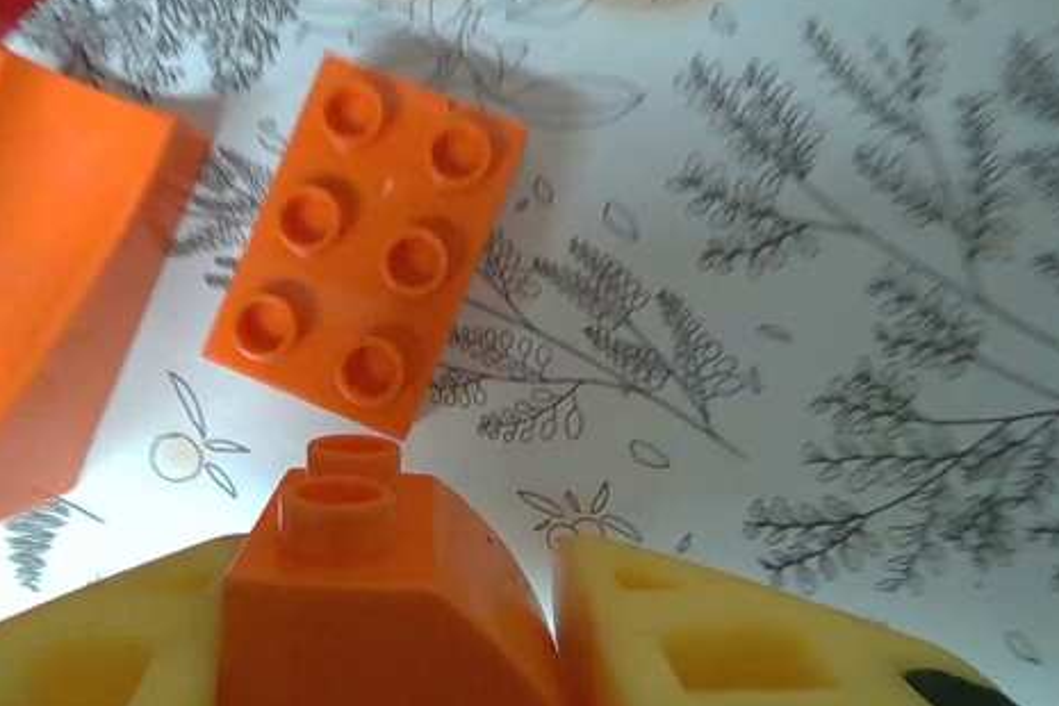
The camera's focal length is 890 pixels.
Suppose a depth sensor read the orange curved lego @ [383, 638] as exactly as far away as the orange six-stud brick @ [367, 240], and the reading for the orange six-stud brick @ [367, 240] was accurate. Was the reading for the orange curved lego @ [383, 638] too high or too low? Too high.
Towing the orange six-stud brick @ [367, 240] and the orange curved lego @ [383, 638] away from the lens together, is the orange curved lego @ [383, 638] the trailing one? Yes.
Would the orange curved lego @ [383, 638] have a bigger row number than the orange six-stud brick @ [367, 240] in an image array where row 0 is the top? Yes.
